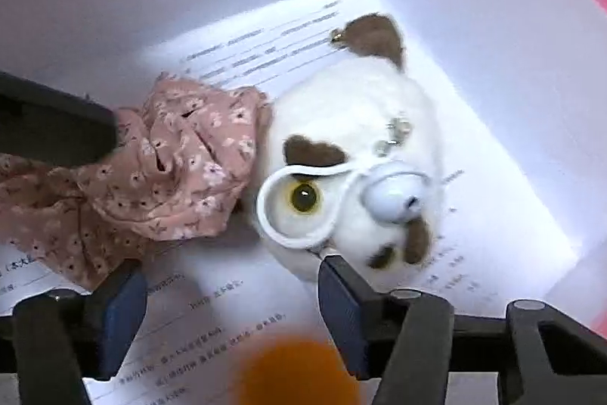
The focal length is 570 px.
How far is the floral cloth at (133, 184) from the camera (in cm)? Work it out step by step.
Real span ≈ 10.0 cm
Opposite edges: (16, 245), (270, 113)
Apparent span = √((270 − 16)² + (245 − 113)²) = 286 px
Distance = focal length × real span ÷ apparent span = 570 × 10.0 ÷ 286 = 19.9 cm
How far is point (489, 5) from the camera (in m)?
0.240
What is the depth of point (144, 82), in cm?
26.7
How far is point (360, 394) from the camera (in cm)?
20.1
